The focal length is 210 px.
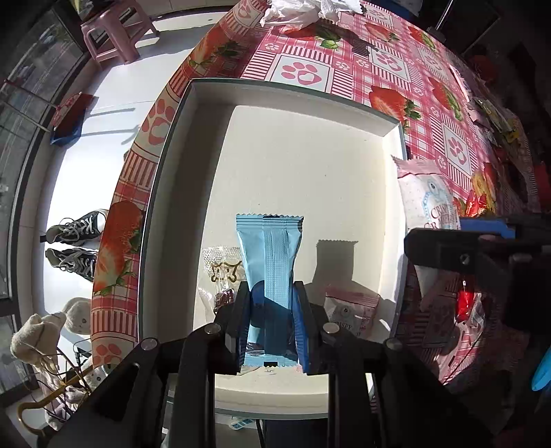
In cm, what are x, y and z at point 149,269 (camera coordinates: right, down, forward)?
(-9.6, 2.8, 14.7)

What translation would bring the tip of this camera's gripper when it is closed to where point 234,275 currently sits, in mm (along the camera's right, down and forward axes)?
(-28, -3, 28)

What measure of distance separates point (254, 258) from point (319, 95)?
158 millimetres

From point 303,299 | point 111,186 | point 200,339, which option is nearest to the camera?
point 200,339

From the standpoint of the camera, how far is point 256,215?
118 millimetres

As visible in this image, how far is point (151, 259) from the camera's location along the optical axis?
0.149m

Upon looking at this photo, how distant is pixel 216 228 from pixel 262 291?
82 mm

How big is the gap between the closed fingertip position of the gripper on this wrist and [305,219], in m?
0.076

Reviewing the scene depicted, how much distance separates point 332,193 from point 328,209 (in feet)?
0.052

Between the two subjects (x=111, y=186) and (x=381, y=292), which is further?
(x=111, y=186)

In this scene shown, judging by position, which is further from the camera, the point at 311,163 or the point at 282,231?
the point at 311,163

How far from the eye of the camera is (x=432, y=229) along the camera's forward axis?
0.080 m

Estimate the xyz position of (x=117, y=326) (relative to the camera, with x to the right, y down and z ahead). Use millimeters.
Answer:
(-153, 91, 155)

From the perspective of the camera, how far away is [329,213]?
18.3 centimetres

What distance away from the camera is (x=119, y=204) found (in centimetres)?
14.7

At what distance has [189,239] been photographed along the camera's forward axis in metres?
0.172

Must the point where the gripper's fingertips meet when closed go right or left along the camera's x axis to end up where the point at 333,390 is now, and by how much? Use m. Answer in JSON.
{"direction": "right", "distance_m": 0.021}

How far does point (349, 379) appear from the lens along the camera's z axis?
5.2cm

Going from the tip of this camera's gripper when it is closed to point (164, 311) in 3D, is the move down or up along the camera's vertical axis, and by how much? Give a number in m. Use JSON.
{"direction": "down", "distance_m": 0.034}

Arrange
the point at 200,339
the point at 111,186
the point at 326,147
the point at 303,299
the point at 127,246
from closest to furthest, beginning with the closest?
the point at 200,339
the point at 303,299
the point at 127,246
the point at 326,147
the point at 111,186

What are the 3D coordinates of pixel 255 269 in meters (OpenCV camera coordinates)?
(-0.009, 0.019, 0.115)

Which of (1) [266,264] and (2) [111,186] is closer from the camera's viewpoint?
(1) [266,264]

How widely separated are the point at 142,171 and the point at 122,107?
1055 mm

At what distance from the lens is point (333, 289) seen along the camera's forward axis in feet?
0.560

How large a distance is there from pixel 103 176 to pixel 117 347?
892 millimetres

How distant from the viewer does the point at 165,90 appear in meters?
0.149

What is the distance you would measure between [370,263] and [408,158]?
0.137 meters
